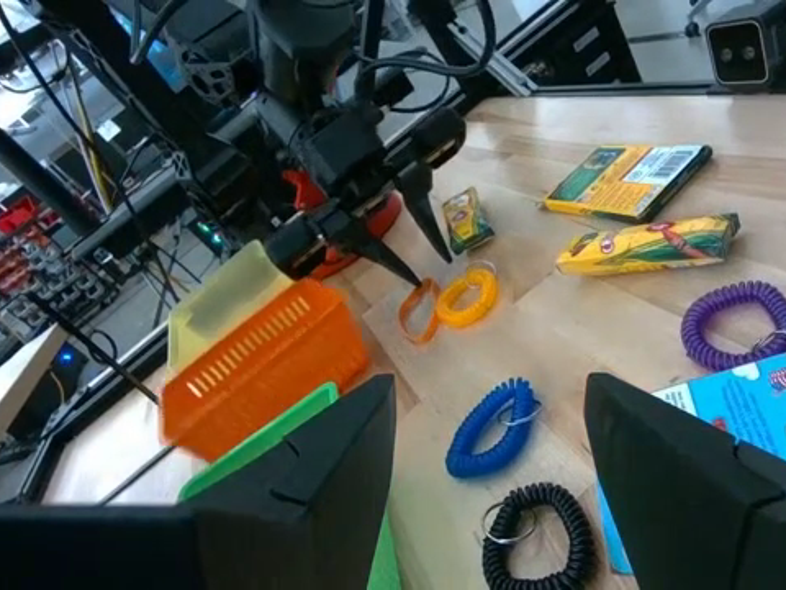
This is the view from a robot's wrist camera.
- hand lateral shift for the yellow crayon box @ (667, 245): right 10.6 cm
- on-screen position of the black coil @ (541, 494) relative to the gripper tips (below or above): below
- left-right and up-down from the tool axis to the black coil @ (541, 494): right 3.1 cm, then down 10.1 cm
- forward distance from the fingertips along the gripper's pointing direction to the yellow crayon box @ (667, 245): 17.6 cm
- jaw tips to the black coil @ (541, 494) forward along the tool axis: 9.0 cm
